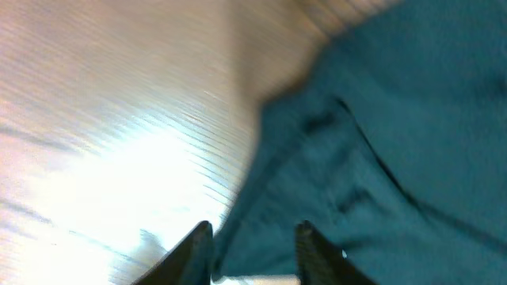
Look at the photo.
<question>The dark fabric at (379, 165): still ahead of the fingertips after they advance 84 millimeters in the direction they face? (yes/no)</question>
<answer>yes</answer>
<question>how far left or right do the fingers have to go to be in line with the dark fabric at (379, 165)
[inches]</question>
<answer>5 to the right</answer>
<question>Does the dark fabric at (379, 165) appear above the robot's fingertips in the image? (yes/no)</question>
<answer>yes</answer>
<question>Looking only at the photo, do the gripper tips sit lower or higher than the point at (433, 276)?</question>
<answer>higher</answer>
